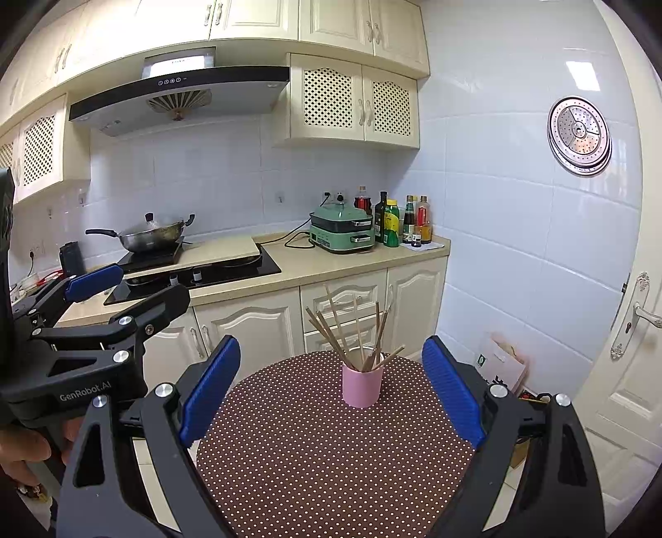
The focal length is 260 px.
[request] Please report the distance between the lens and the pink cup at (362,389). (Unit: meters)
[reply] 0.448 m
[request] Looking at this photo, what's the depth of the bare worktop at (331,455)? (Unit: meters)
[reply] 0.358 m
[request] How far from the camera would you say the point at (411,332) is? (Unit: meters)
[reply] 1.308 m
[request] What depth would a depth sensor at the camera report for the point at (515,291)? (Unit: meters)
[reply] 0.890 m
